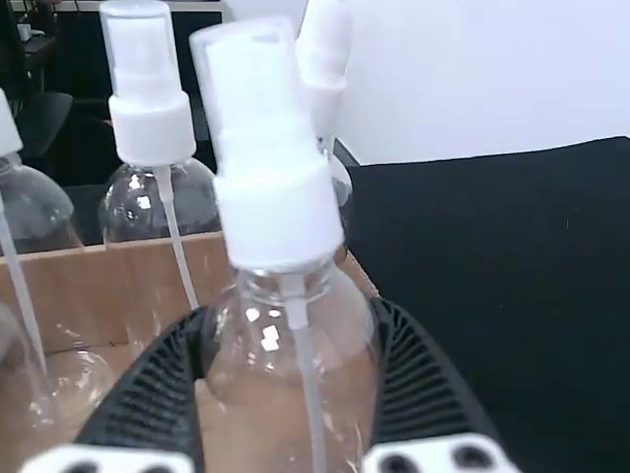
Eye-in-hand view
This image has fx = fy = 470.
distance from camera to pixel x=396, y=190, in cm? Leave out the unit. 33.7
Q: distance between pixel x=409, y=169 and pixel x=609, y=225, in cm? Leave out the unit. 13.8
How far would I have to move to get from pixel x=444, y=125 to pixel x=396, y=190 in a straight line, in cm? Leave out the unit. 54.9
